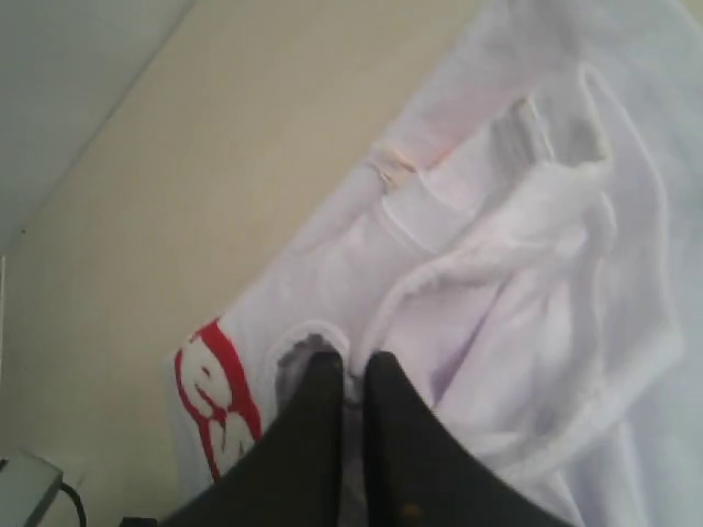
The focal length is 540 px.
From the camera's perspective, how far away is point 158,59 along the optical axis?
486 mm

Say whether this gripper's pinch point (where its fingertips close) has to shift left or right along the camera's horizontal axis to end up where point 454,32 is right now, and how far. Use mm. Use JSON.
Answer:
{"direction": "right", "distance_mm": 44}

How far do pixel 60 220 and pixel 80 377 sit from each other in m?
0.216

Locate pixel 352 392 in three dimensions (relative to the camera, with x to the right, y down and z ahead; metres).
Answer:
(0.000, 0.027, 0.098)

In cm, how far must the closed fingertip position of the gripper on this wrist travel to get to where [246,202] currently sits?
25.8

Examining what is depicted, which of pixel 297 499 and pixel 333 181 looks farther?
pixel 333 181

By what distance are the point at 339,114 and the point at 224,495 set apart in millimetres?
250

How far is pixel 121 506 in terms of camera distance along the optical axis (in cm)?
46.0

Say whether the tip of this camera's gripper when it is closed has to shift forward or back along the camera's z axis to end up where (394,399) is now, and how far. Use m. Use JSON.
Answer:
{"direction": "back", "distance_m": 0.026}

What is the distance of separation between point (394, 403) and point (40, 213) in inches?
30.37

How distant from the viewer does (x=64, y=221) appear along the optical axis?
67.1 centimetres

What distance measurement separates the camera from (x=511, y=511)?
6.3 cm

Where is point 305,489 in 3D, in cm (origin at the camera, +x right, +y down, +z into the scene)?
(-0.6, 3.1, 6.8)

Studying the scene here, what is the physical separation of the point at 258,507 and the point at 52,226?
0.743m

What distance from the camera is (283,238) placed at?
326 millimetres

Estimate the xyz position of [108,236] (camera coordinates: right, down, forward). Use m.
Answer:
(-0.246, -0.007, 0.555)

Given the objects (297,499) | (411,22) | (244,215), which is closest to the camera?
(297,499)

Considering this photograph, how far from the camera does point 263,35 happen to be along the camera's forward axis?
0.359m

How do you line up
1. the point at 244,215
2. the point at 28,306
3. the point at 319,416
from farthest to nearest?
the point at 28,306 → the point at 244,215 → the point at 319,416

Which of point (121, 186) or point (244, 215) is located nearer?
point (244, 215)

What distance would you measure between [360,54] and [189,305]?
0.229 m

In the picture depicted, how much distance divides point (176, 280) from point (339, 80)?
0.223 meters

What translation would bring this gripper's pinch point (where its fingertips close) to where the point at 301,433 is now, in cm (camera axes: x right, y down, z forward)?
(-0.9, -0.5, -3.7)

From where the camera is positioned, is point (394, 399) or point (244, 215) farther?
point (244, 215)

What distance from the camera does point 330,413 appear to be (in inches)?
3.50

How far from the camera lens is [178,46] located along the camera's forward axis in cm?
45.8

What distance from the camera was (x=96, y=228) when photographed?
58.5 cm
